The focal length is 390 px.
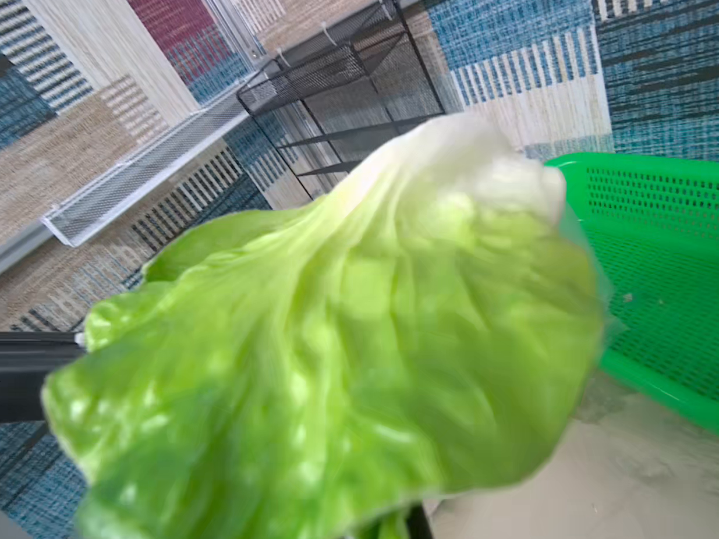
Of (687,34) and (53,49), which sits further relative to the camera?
(53,49)

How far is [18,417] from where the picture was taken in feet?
1.03

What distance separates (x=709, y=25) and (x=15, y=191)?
0.96m

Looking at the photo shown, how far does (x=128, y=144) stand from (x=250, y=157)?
0.24 m

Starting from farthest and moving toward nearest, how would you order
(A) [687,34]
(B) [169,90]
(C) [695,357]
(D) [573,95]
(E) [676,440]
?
(B) [169,90]
(D) [573,95]
(A) [687,34]
(C) [695,357]
(E) [676,440]

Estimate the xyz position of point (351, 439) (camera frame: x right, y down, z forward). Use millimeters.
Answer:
(-1, 34, 87)

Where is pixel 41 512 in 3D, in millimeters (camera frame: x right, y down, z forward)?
(-528, 375, 693)

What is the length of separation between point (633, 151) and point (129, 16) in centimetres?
86.3

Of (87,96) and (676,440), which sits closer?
(676,440)

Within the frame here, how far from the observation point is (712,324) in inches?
16.00

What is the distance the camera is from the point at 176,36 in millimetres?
753

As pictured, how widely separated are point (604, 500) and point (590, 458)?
3.5 cm

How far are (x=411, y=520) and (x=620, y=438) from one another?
1.368 ft

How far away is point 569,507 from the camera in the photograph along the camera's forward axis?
372mm

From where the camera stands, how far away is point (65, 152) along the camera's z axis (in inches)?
25.93

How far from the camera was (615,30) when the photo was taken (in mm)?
459

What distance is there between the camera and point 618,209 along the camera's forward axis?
53.8 centimetres

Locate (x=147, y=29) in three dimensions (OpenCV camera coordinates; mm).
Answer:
(-389, -413, 718)

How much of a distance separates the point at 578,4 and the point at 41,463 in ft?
3.37

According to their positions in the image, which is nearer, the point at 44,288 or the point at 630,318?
the point at 630,318

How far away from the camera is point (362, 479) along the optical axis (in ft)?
0.27

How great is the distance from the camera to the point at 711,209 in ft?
1.44

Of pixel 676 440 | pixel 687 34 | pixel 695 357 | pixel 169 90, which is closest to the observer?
pixel 676 440
